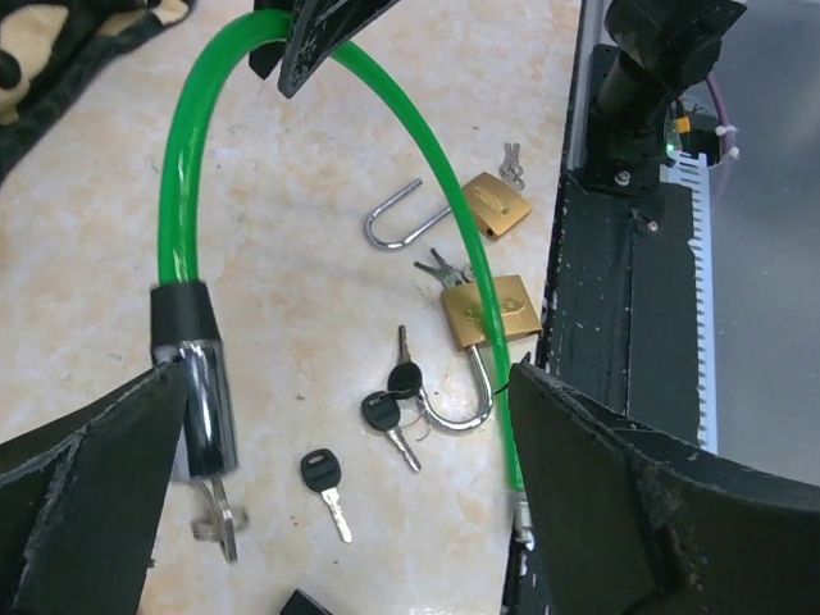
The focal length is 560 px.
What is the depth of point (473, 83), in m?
0.57
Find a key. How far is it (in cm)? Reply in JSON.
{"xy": [319, 467], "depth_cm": 38.2}
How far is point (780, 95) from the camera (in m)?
0.57
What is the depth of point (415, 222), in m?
0.48
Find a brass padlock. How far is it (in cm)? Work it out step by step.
Pixel: (501, 208)
Opposite edges: (473, 178), (512, 226)
Size in pixels = √((512 − 473)² + (226 − 178)²) = 62 px
Actual size ≈ 5.6 cm
Distance from the camera = focal length × actual size / size in pixels = 560 × 5.6 / 62 = 50.6 cm
